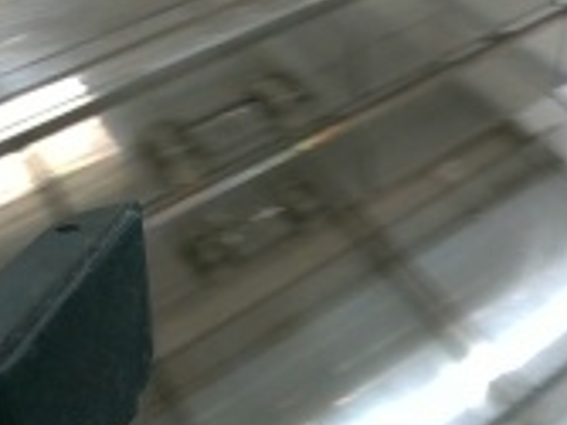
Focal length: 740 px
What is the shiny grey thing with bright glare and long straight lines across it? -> It appears to be a smooth, reflective surface, possibly metal.
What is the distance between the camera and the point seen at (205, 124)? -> 15.0 cm.
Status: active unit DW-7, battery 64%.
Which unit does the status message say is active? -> DW-7
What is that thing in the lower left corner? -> It looks like a dark finger or jaw of the gripper holding the camera.
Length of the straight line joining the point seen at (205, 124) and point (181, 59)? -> 1.4 cm.
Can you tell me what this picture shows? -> It is a blurry, tilted close-up of a shiny, metallic-looking surface with long lines, dark markings and bright reflections, and a dark gripper part at the lower left.
